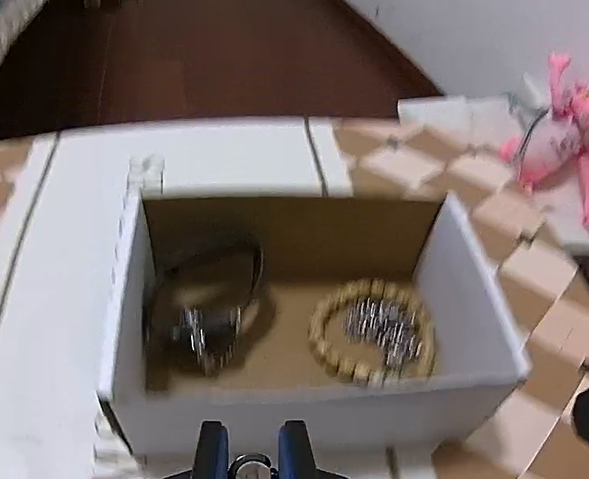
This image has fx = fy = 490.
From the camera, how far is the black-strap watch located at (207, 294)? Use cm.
29.1

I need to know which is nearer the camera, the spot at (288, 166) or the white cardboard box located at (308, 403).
white cardboard box located at (308, 403)

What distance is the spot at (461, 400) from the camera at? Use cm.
19.9

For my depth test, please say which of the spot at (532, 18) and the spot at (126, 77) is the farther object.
spot at (126, 77)

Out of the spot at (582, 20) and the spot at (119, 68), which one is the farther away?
spot at (119, 68)

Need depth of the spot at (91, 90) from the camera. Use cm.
139.3

